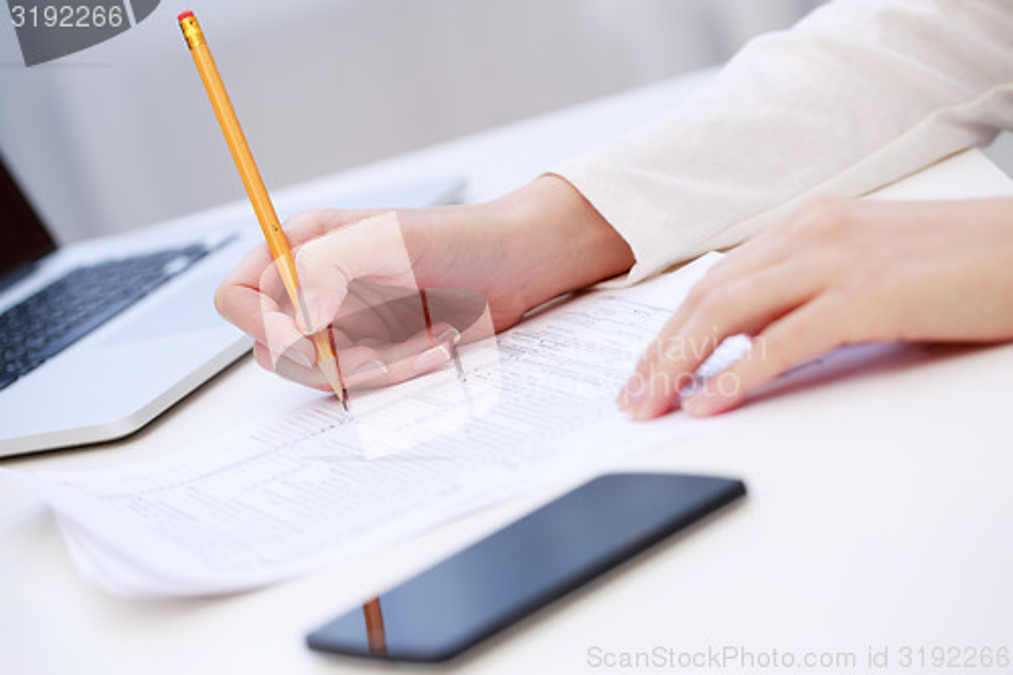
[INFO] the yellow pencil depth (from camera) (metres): 0.660
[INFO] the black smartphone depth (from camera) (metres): 0.495
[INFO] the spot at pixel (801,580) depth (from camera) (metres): 0.475
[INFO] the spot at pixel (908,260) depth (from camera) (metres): 0.566
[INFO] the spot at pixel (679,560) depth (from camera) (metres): 0.494
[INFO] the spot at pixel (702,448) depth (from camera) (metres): 0.550
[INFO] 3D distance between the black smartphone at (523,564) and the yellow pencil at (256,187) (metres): 0.230
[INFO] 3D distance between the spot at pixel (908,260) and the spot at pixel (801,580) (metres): 0.141
